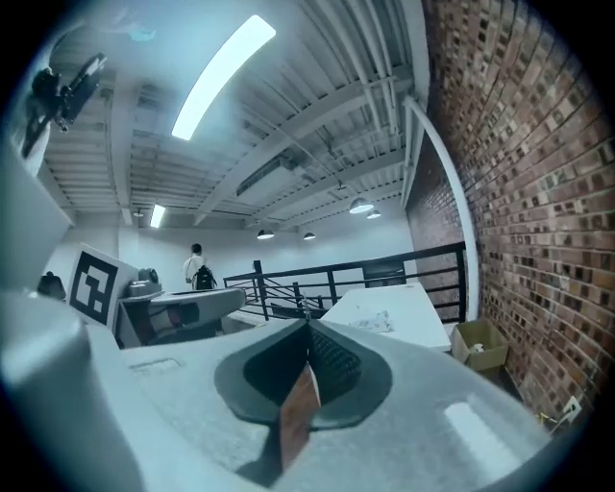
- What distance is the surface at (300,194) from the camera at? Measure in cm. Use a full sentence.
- From the lens, the surface at (300,194) is about 393 cm away.
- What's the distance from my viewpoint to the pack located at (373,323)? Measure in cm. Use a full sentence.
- The pack located at (373,323) has a depth from the camera of 57 cm.
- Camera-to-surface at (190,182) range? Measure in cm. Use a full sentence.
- From the lens, the surface at (190,182) is about 234 cm away.
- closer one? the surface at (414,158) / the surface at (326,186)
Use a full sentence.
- Of the surface at (414,158) and the surface at (326,186), the lower depth value goes to the surface at (414,158).
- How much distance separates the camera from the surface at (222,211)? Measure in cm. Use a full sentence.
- The scene depth at the surface at (222,211) is 421 cm.
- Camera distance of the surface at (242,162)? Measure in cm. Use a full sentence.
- From the lens, the surface at (242,162) is about 218 cm away.
